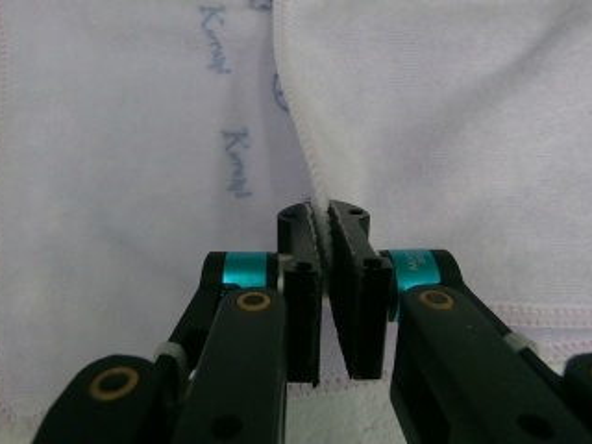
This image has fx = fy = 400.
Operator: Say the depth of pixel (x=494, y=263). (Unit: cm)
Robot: around 12.2 centimeters
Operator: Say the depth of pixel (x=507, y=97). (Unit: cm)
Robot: around 15.2 centimeters
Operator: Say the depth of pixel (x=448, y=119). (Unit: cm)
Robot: around 14.7 centimeters
